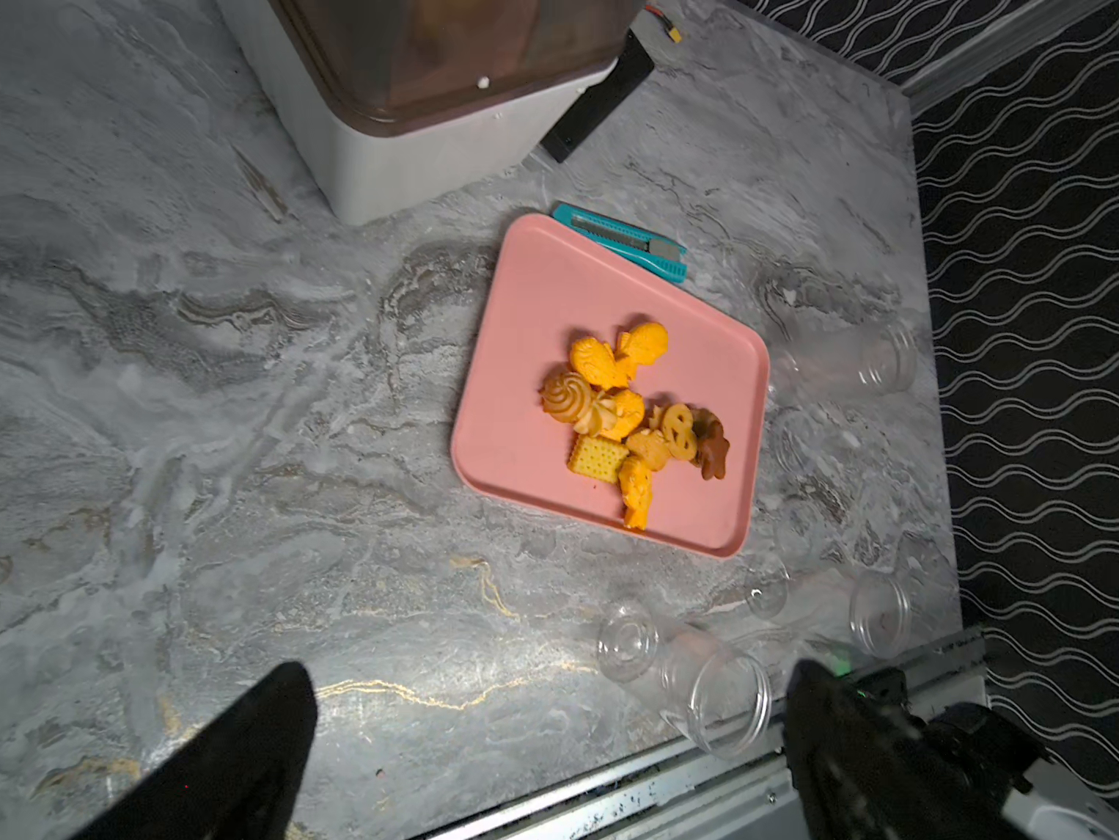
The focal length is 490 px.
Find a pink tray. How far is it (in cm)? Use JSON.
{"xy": [566, 291], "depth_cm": 42.3}
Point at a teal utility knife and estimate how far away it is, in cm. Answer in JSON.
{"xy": [654, 252], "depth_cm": 46.1}
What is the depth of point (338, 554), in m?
0.328
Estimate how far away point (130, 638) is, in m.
0.277
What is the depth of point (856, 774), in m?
0.078
